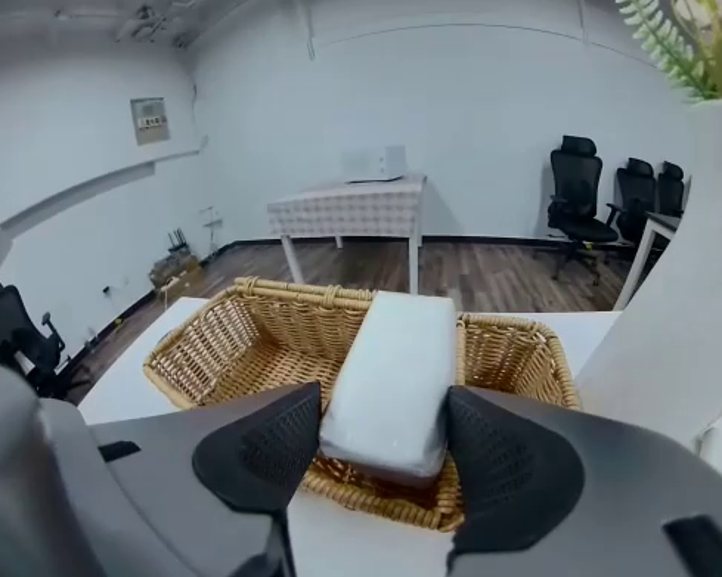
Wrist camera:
- Compared to the wicker basket at x=248, y=338, how much farther from the lens is the spot at pixel x=436, y=260? No need to be exact.
- About 5 ft.
- Which has more distance from the camera: the spot at pixel x=296, y=341 or the tissue pack at x=387, y=354?
- The spot at pixel x=296, y=341.
- Is the spot at pixel x=365, y=269 farther from the camera than the spot at pixel x=222, y=192, or is it the other way around?
- The spot at pixel x=222, y=192.
- what is distance of the spot at pixel x=270, y=126 to the camera
No need to be exact.
- About 6 ft.
- What's the 3D distance the spot at pixel x=365, y=269 to the wicker basket at x=248, y=338? No need to be exact.
- About 6 ft.
- Tell me the depth offset from the spot at pixel x=332, y=419 to the spot at pixel x=346, y=173. No need to be exact.
- About 5 ft.
